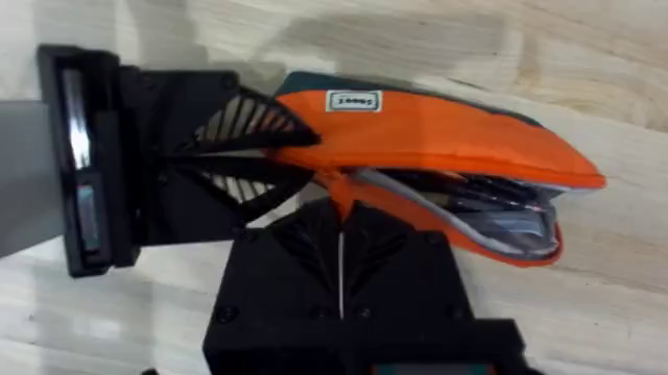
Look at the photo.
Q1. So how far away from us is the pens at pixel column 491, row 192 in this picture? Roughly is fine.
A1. Around 28 cm.

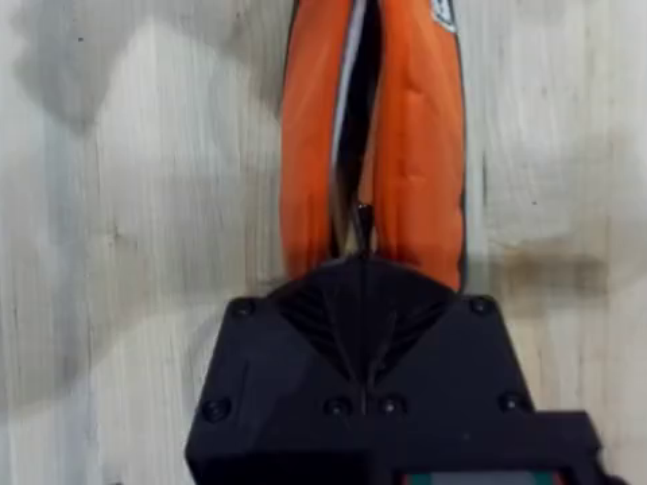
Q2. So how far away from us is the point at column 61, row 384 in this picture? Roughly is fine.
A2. Around 30 cm.

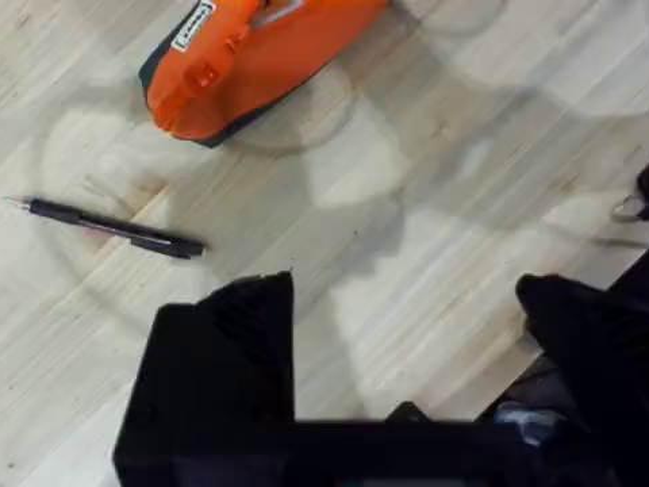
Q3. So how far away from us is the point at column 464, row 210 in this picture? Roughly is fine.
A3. Around 45 cm.

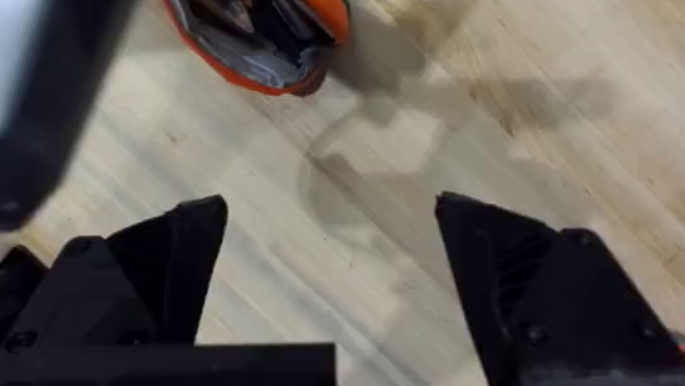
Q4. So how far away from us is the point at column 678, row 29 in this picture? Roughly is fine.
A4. Around 36 cm.

